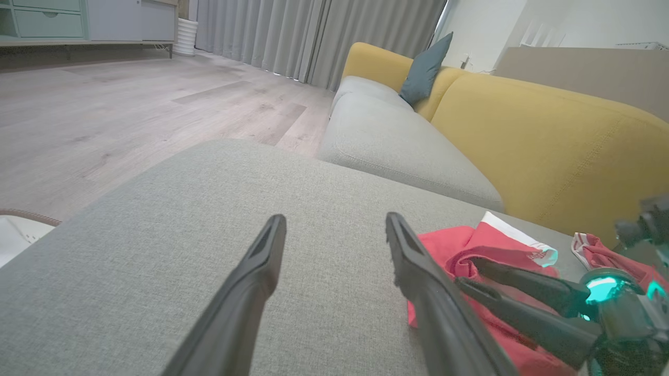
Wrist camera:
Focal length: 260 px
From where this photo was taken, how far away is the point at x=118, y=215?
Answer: The depth is 0.260 m.
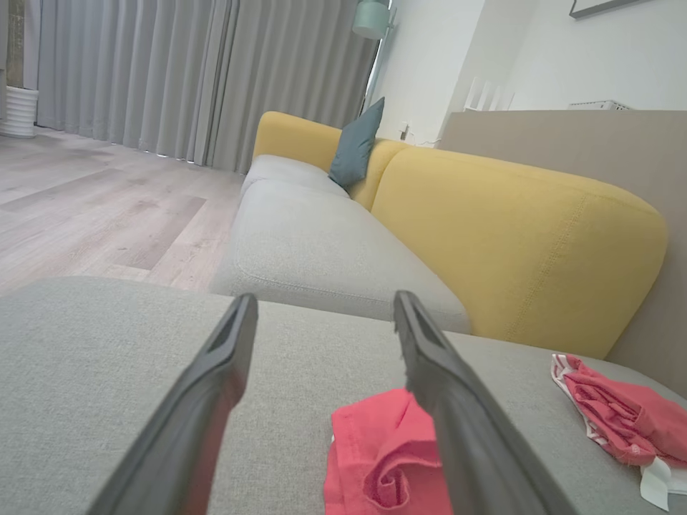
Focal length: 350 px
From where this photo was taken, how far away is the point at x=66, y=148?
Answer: The depth is 2.638 m.
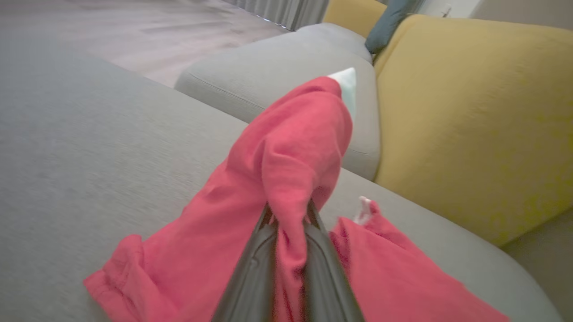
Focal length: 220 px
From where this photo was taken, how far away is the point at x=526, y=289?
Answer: The depth is 0.325 m.
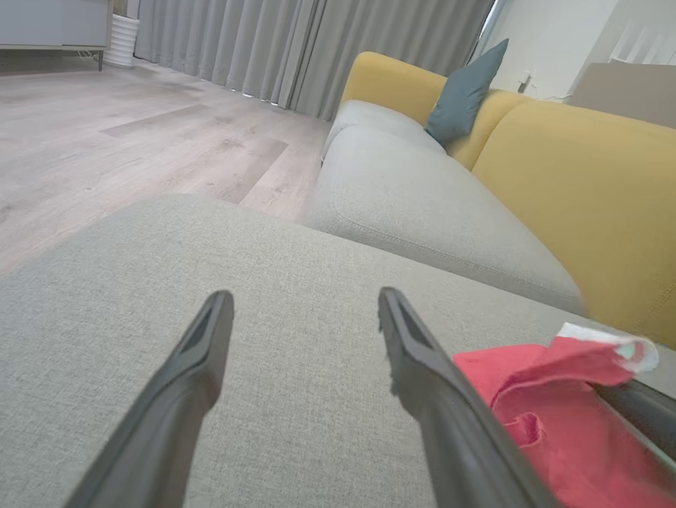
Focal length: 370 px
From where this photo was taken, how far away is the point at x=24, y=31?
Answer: The depth is 1.798 m.
